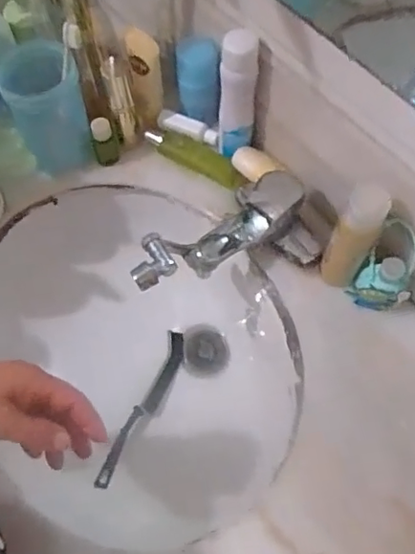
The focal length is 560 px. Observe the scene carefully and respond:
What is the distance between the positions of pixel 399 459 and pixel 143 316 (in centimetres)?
38.1

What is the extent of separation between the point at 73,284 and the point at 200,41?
0.358 metres

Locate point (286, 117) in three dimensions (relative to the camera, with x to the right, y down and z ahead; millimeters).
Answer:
(83, -172, 603)

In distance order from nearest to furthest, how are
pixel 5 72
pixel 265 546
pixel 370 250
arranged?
1. pixel 265 546
2. pixel 370 250
3. pixel 5 72

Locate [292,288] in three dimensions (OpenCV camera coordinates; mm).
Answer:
(90, 11, 621)

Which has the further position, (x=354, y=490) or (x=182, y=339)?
(x=182, y=339)

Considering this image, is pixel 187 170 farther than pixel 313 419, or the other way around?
pixel 187 170

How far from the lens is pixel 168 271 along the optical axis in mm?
542

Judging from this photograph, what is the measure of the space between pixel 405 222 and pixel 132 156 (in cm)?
33.0

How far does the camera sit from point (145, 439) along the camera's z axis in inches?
26.76

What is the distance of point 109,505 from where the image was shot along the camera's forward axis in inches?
24.37

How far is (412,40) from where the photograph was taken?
820 mm

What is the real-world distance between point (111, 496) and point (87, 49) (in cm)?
50.8

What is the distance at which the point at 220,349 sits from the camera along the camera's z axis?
2.475 ft

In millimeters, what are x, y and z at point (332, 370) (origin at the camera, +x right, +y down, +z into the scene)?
(121, 92, 572)

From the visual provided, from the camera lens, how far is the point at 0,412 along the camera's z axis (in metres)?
0.406

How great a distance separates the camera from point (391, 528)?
0.500 meters

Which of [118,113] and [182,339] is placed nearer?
[118,113]

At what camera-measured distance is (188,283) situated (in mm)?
780

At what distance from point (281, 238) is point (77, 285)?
30.4cm

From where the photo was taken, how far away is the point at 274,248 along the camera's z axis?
2.011 ft

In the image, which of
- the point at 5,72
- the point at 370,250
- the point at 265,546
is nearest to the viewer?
the point at 265,546

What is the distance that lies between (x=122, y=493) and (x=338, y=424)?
0.257 meters
